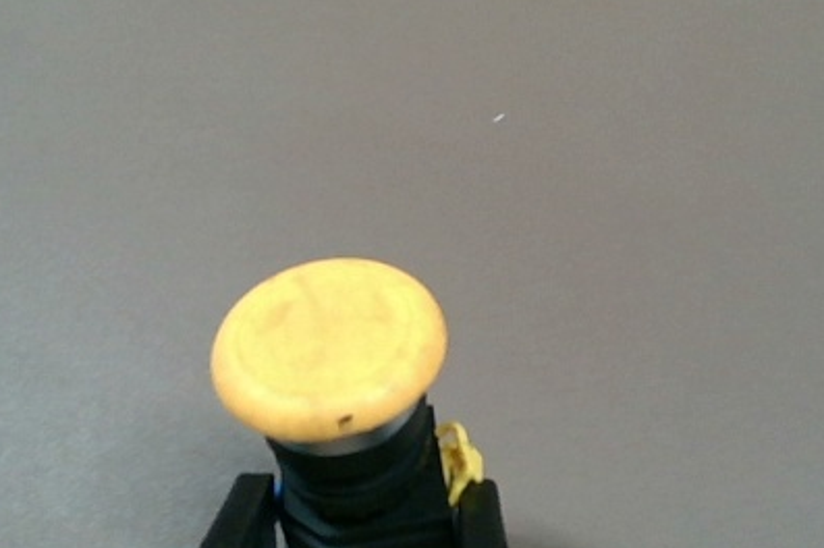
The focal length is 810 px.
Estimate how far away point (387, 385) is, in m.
0.12
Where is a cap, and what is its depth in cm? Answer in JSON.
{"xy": [326, 349], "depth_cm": 12.3}
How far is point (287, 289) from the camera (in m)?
0.13
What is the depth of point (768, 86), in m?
0.27
